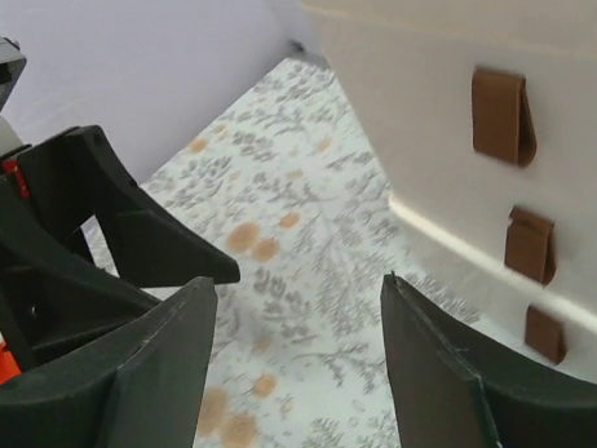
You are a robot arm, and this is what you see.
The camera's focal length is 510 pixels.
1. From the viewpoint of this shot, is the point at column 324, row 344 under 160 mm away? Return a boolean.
False
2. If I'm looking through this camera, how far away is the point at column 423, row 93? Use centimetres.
21.7 cm.
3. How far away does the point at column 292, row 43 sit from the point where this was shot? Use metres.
0.788 m.
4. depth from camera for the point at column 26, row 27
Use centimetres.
59.7 cm.
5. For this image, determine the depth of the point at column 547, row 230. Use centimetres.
21.0 cm.
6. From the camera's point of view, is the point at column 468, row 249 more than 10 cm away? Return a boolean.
True
